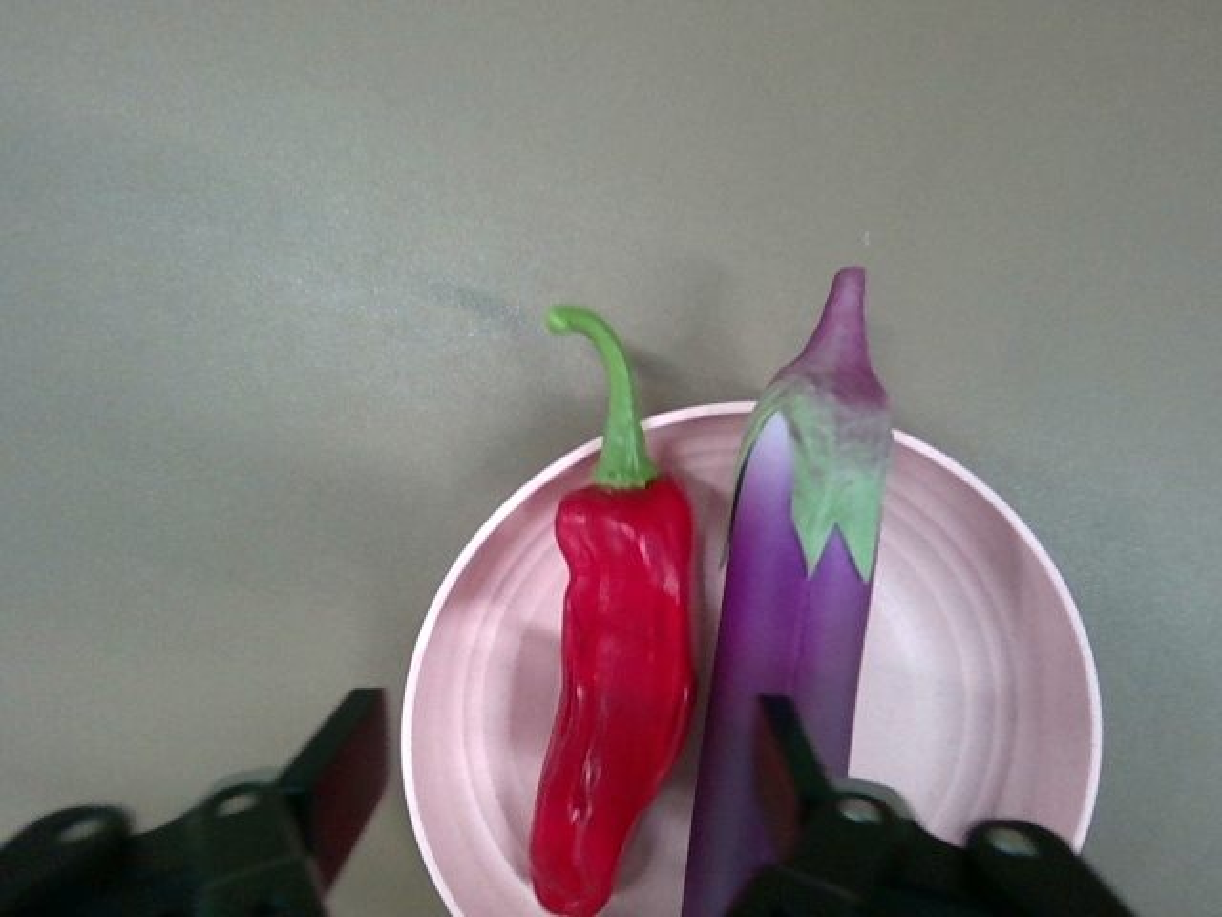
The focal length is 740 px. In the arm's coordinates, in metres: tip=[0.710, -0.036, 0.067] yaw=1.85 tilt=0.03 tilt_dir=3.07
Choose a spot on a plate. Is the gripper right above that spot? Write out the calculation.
Plate: pixel (978, 702)
Where the gripper would land: (576, 698)
Gap right in the image: about 0.122 m
Gap up in the image: about -0.015 m
Image right, in the arm's axes = (cos(yaw), sin(yaw)) = (cos(1.85), sin(1.85)) = (-0.276, 0.961)
Image up, in the arm's axes = (-sin(yaw), cos(yaw)) = (-0.961, -0.276)
Move = gap right * image right + gap up * image up = 0.122 * (-0.276, 0.961) + (-0.015) * (-0.961, -0.276) = (-0.019, 0.121) m
New position = tip + move = (0.710, -0.036) + (-0.019, 0.121) = (0.691, 0.085) m
Distance to move = sqrt((-0.019)^2 + 0.121^2) = 0.122 m
Lined up (within 0.02 m)? 0.122 >= 0.02, so no
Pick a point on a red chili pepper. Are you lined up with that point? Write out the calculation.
Red chili pepper: pixel (625, 530)
Where the gripper would land: (576, 698)
Gap right in the image: about 0.013 m
Gap up in the image: about 0.045 m
Image right, in the arm's axes = (cos(yaw), sin(yaw)) = (cos(1.85), sin(1.85)) = (-0.276, 0.961)
Image up, in the arm's axes = (-sin(yaw), cos(yaw)) = (-0.961, -0.276)
Move = gap right * image right + gap up * image up = 0.013 * (-0.276, 0.961) + 0.045 * (-0.961, -0.276) = (-0.047, 0.000) m
New position = tip + move = (0.710, -0.036) + (-0.047, 0.000) = (0.663, -0.036) m
Distance to move = sqrt((-0.047)^2 + 0.000^2) = 0.047 m
Lined up (within 0.02 m)? 0.047 >= 0.02, so no
